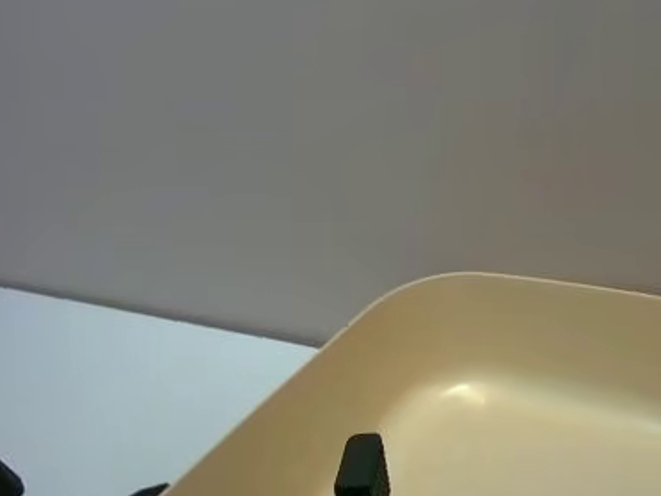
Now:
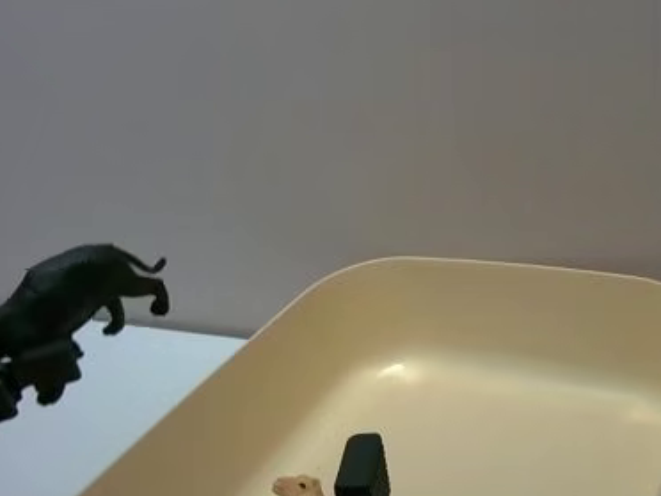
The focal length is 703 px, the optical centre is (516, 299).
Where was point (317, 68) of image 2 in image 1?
[399, 66]
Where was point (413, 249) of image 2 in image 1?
[488, 264]
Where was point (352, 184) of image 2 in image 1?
[428, 191]
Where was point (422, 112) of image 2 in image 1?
[511, 119]
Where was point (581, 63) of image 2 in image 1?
out of view
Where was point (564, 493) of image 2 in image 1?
out of view
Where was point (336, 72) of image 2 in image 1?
[420, 71]
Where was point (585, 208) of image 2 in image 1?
out of view
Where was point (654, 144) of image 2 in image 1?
out of view
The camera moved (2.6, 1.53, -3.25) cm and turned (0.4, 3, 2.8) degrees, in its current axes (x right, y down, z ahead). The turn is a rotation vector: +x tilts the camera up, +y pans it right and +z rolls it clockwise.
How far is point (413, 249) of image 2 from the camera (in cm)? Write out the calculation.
In image 1: (488, 264)
Lens distortion: small
Without the rotation = (488, 264) rotated by (-0.4, -3, -2.8) degrees = (449, 271)
Shift in x = 449 - 413 = 36 px
Pixels from centre = 449 - 516 = -67 px
Depth = (focal length · move right - pixels from centre · move ahead) / shift = (703 · 2.6 - (-67) · (-3.25)) / 36 = (1827.8 - 217.75) / 36 = 1610.05 / 36 = 44.7 cm
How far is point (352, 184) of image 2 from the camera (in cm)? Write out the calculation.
In image 1: (428, 191)
Lens distortion: small
Without the rotation = (428, 191) rotated by (-0.4, -3, -2.8) degrees = (385, 201)
Shift in x = 385 - 352 = 33 px
Pixels from centre = 385 - 516 = -131 px
Depth = (focal length · move right - pixels from centre · move ahead) / shift = (703 · 2.6 - (-131) · (-3.25)) / 33 = (1827.8 - 425.75) / 33 = 1402.05 / 33 = 42.5 cm
